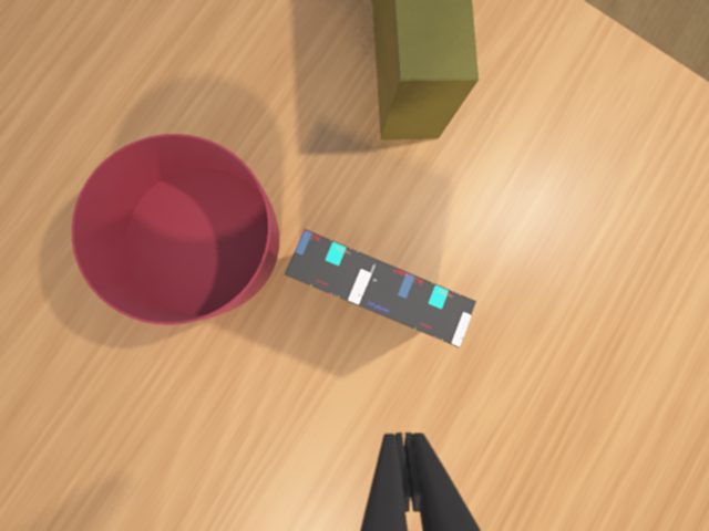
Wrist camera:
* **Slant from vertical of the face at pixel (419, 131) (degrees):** 0
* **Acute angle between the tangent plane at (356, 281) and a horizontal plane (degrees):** 0
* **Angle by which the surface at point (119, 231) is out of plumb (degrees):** 4
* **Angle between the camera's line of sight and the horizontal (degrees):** 84
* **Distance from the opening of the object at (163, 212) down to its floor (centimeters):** 4.8
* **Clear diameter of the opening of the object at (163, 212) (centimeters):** 10.6
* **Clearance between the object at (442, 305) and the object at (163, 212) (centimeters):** 1.7
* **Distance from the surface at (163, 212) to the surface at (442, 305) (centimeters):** 19.8
